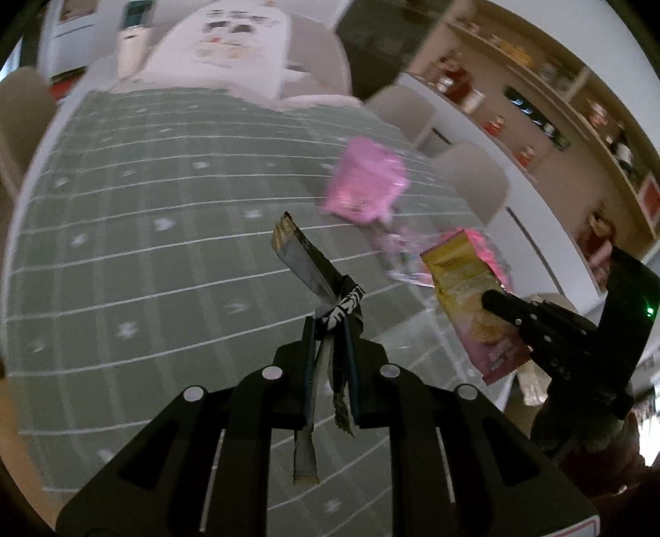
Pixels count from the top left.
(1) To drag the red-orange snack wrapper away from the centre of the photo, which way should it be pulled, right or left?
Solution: right
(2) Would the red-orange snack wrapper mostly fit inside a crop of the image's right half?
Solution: yes
